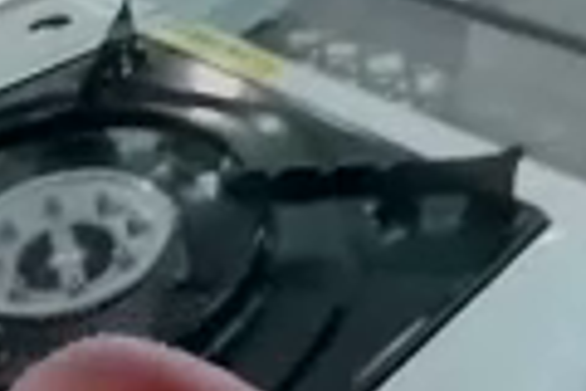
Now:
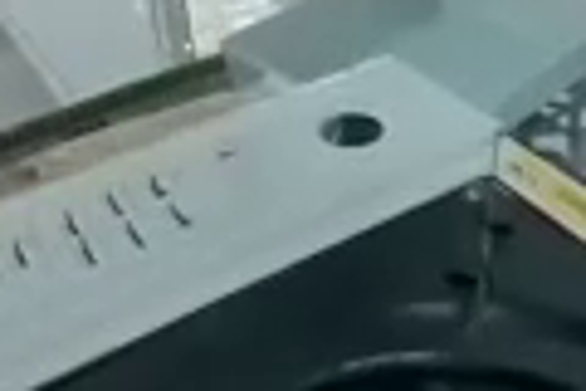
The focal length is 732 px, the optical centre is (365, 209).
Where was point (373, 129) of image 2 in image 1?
[68, 21]
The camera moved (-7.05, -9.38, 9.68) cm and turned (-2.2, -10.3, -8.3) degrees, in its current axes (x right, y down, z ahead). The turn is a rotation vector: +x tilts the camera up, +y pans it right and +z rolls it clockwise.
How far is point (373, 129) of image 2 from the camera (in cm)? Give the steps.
Match in image 1: (68, 21)
Lens distortion: too large to triangulate
Depth: about 26.0 cm
